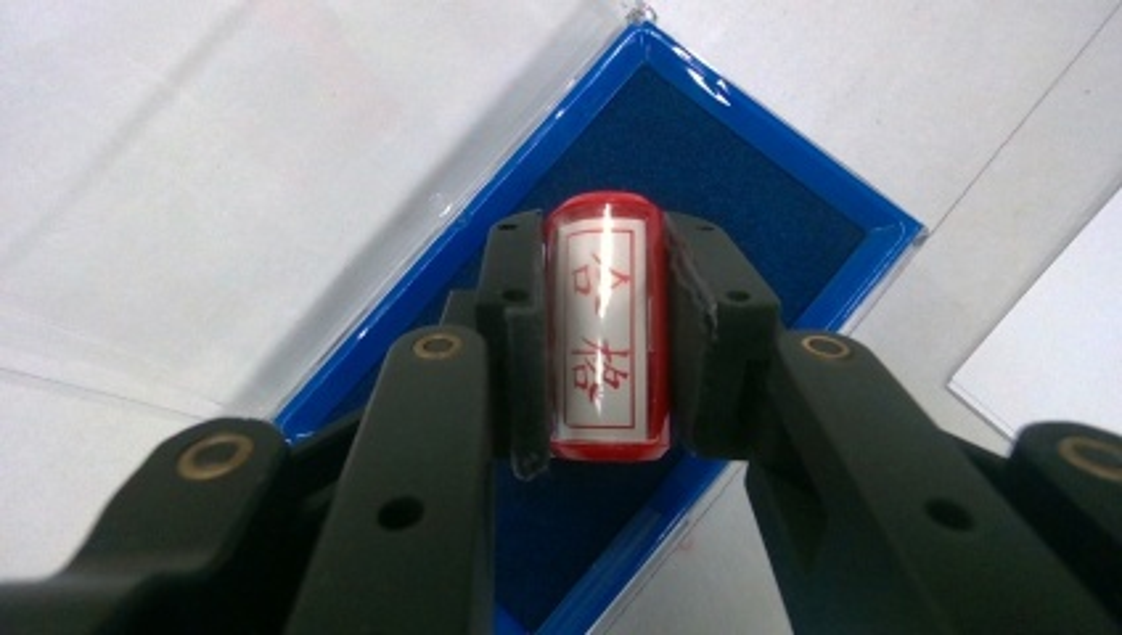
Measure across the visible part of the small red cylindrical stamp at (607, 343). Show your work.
Real size: about 4.8 cm
Opposite edges: (604, 191), (610, 458)
Size in the image = sqrt((610 - 604)^2 + (458 - 191)^2) = 267 px
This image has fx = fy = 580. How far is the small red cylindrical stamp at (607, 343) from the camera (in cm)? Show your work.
Depth = focal length * real size / size in the image = 580 * 4.8 / 267 = 10.4 cm
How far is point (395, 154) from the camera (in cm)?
15.4
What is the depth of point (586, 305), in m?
0.10
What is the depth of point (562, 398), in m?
0.10
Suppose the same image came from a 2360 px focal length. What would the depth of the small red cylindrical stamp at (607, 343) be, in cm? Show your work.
Depth = focal length * real size / size in the image = 2360 * 4.8 / 267 = 42.4 cm
